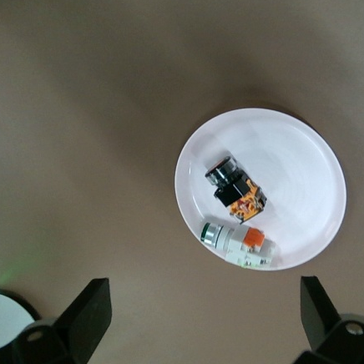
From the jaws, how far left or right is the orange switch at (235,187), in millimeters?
22 right
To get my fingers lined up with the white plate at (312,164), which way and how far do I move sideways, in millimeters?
101 right
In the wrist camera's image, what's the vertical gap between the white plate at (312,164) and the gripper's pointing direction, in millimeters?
41 up
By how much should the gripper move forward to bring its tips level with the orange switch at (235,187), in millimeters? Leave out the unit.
176
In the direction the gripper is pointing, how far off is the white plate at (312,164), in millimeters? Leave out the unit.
174
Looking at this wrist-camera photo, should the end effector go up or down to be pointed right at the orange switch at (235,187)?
up
